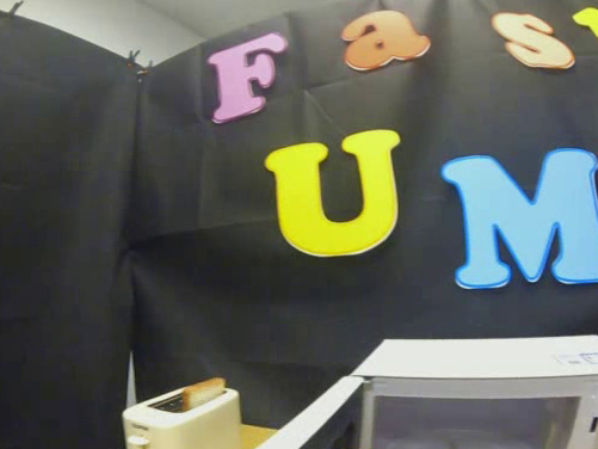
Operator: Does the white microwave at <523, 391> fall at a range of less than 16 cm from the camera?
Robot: No
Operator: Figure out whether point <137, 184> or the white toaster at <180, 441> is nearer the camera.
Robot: That's the white toaster at <180, 441>.
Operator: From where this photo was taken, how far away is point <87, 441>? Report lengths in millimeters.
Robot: The camera is 720 mm from point <87, 441>.
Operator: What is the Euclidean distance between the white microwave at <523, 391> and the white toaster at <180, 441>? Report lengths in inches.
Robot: Looks like 17.7 in.
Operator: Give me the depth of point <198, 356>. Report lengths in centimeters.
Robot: Depth: 89.1 cm.
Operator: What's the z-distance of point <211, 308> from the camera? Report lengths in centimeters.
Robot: Point <211, 308> sits about 91.1 cm away.
